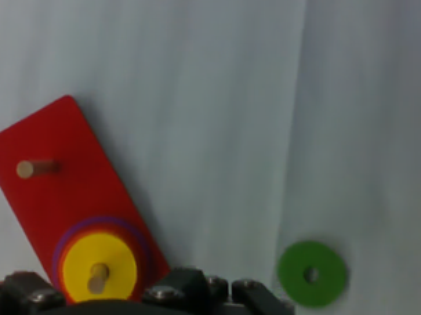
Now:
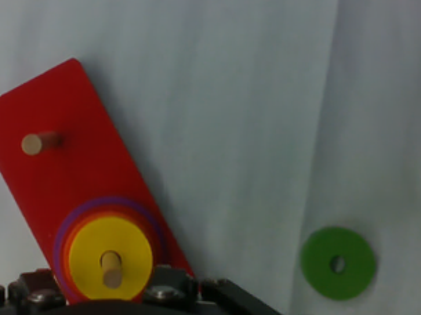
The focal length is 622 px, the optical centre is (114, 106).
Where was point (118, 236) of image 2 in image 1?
[107, 251]
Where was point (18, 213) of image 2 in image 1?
[22, 233]
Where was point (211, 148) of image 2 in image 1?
[193, 171]
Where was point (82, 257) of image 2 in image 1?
[74, 270]
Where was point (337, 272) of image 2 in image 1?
[311, 282]
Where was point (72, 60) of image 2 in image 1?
[67, 96]
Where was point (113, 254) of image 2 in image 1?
[102, 266]
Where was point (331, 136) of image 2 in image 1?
[302, 157]
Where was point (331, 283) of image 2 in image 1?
[306, 292]
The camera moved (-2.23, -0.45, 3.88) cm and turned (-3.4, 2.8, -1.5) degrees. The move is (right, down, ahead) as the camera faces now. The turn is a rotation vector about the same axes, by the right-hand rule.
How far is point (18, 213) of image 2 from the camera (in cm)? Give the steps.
In image 1: (22, 233)
Lens distortion: small
With the camera's turn undone = (22, 233) rotated by (3.4, -2.8, 1.5) degrees = (-11, 193)
Shift in x = -11 - 18 = -29 px
Pixels from centre = -11 - 114 = -125 px
Depth = (focal length * move right - pixels from centre * move ahead) / shift = (622 * (-2.23) - (-125) * 3.88) / (-29) = (-1387.06 - (-485)) / (-29) = -902.06 / (-29) = 31.1 cm
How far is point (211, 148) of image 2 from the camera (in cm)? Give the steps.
In image 1: (193, 171)
Lens distortion: small
With the camera's turn undone = (193, 171) rotated by (3.4, -2.8, 1.5) degrees = (161, 135)
Shift in x = 161 - 211 = -50 px
Pixels from centre = 161 - 114 = 47 px
Depth = (focal length * move right - pixels from centre * move ahead) / shift = (622 * (-2.23) - 47 * 3.88) / (-50) = (-1387.06 - 182.36) / (-50) = -1569.42 / (-50) = 31.4 cm
